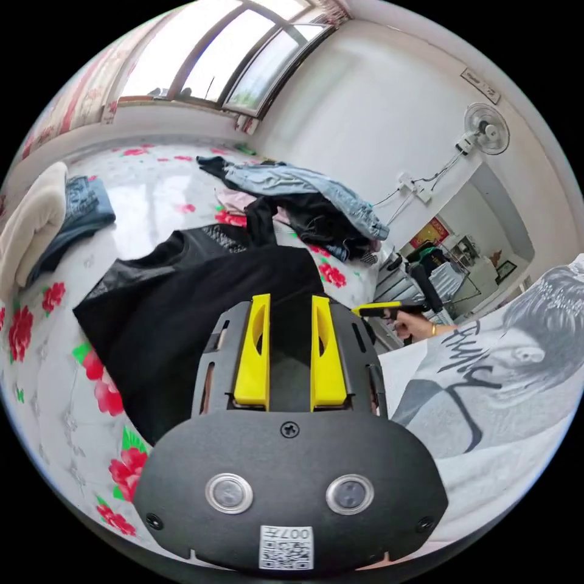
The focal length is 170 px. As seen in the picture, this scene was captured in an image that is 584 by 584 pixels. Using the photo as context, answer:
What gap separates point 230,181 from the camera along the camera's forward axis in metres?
0.705

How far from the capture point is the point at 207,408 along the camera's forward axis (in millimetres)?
55

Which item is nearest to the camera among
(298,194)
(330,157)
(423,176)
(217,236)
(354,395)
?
(354,395)

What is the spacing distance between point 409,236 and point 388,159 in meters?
0.736

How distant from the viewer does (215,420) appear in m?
0.046

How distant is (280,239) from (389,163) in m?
1.383

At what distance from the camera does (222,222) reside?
51.0 cm

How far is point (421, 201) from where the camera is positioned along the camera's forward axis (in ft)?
3.676

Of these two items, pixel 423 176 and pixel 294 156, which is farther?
pixel 294 156

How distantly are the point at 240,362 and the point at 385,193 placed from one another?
1.732 m

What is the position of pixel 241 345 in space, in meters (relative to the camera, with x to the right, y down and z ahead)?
(-0.026, 0.024, 0.081)

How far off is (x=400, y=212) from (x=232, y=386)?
5.754 feet

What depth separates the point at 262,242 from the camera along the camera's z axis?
50.1 centimetres

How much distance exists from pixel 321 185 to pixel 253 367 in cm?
84.2

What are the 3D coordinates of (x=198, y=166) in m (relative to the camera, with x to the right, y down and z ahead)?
(-0.554, -0.753, 0.727)

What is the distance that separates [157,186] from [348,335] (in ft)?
2.703

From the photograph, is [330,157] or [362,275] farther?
[330,157]

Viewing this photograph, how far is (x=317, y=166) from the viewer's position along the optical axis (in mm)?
1389

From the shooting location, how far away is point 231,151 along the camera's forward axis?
4.255 feet

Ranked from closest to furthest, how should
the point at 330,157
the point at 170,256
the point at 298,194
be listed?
the point at 170,256 < the point at 298,194 < the point at 330,157

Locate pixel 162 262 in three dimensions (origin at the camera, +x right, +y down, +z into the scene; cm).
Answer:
(-28.8, -7.5, 30.5)

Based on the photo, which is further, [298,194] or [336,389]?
[298,194]

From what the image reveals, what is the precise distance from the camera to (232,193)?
2.140 ft
